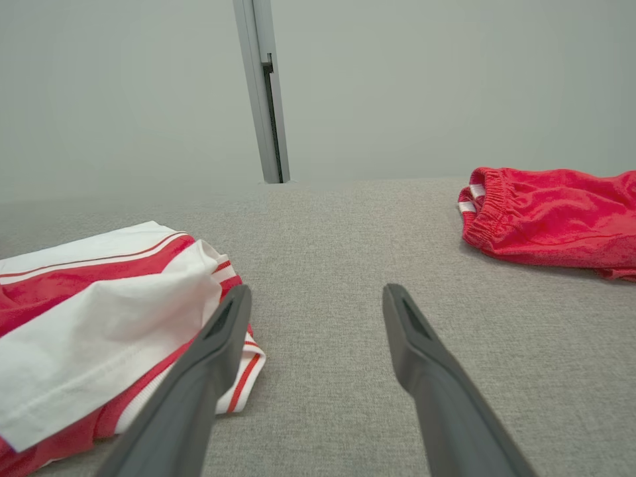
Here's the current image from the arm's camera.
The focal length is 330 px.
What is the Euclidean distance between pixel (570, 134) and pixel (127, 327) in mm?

Best guess: 868 mm.

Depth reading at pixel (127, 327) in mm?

Depth: 166 mm.

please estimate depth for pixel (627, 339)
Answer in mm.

I'd estimate 204 mm.

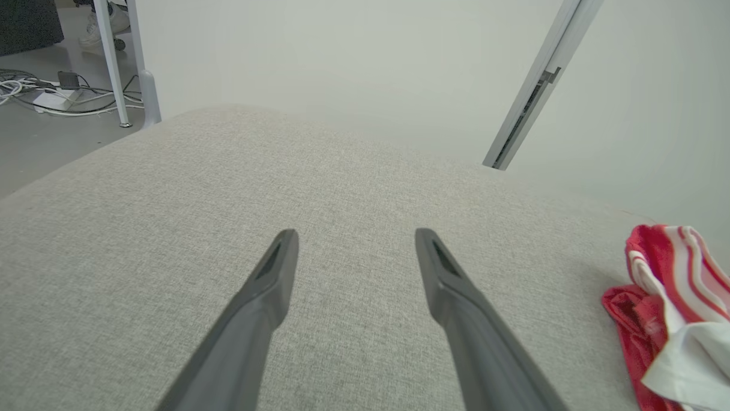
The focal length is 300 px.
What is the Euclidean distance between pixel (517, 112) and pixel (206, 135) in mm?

Best guess: 663 mm.

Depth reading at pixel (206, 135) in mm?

Depth: 350 mm.

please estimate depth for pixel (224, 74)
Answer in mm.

I'd estimate 751 mm.

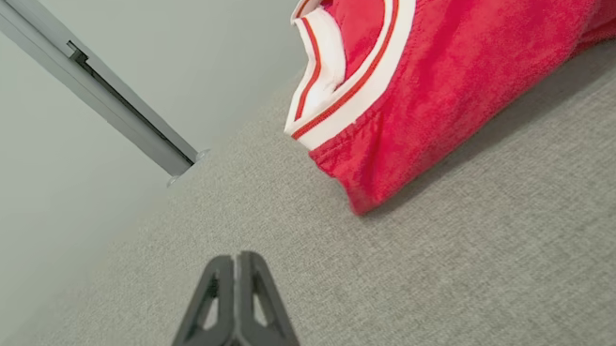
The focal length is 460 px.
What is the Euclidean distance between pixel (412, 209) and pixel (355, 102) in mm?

Best guess: 64 mm.

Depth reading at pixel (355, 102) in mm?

Depth: 219 mm.

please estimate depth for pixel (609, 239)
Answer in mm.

I'd estimate 181 mm.

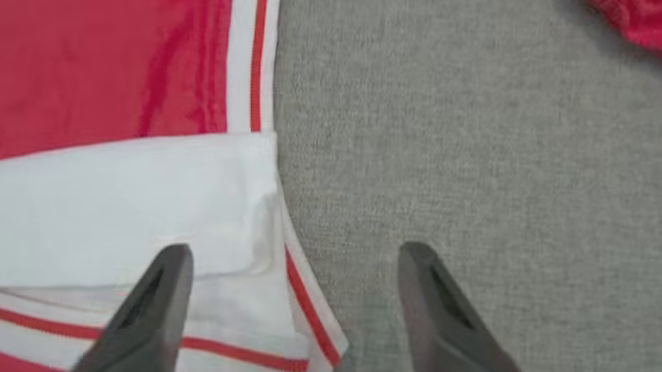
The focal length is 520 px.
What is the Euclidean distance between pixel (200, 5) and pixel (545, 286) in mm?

Best guess: 146 mm.

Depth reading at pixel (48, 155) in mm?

Depth: 148 mm.

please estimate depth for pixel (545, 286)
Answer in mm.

I'd estimate 163 mm.

